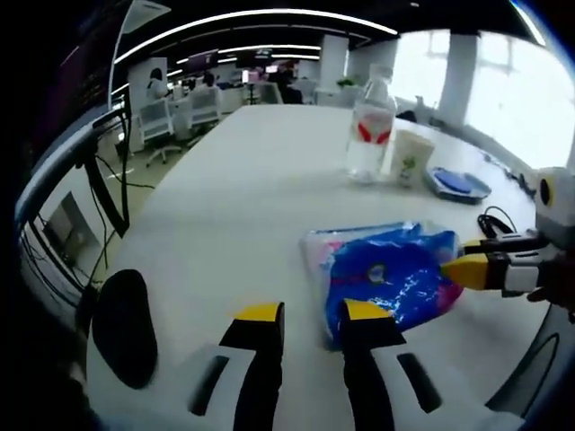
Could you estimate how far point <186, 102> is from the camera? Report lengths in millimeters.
1811 millimeters.
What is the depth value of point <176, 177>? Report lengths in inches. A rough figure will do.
10 inches.
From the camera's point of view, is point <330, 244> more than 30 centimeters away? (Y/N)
N.
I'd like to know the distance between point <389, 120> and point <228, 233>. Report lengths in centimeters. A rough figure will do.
24 centimeters.
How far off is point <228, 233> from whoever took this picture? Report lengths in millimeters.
180 millimeters.
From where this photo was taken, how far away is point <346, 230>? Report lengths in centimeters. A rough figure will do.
19 centimeters.
